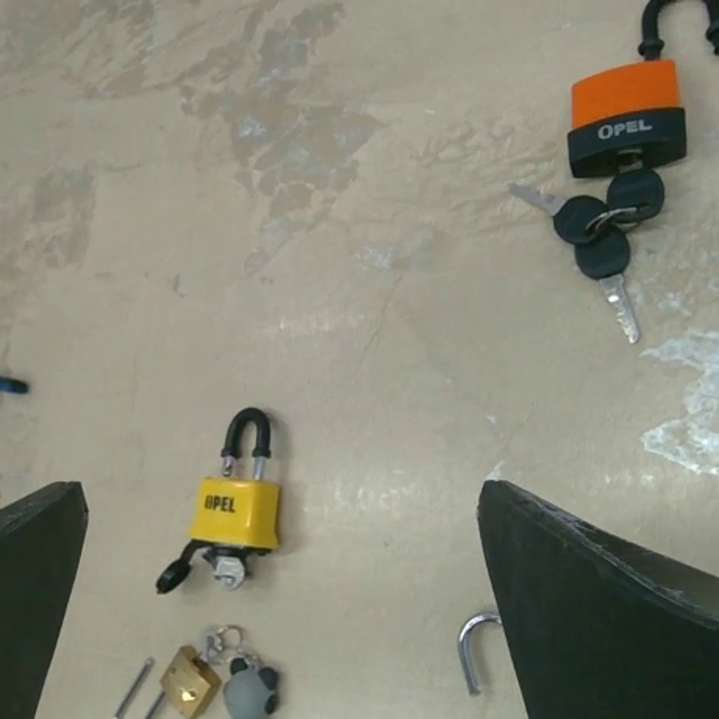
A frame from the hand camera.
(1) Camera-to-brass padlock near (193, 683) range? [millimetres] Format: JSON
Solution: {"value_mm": 372}
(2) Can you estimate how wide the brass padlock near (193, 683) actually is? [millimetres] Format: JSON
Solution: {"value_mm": 31}
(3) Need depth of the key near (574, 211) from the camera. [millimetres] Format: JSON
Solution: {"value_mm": 302}
